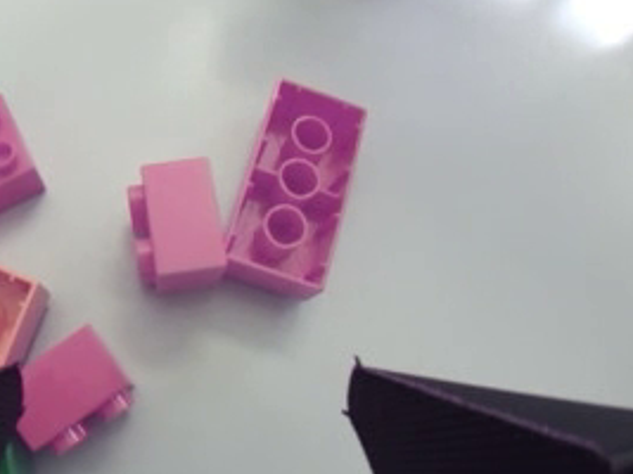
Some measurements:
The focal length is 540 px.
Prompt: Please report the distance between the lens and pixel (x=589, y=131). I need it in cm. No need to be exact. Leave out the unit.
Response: 24

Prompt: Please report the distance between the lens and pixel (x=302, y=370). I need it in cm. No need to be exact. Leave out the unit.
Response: 17

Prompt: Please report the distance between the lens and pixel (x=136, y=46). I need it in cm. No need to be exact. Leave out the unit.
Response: 18

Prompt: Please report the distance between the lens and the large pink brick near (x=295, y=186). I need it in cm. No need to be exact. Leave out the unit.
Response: 17

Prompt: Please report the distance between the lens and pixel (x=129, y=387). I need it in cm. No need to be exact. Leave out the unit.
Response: 13

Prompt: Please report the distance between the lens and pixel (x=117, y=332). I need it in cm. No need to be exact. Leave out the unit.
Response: 15

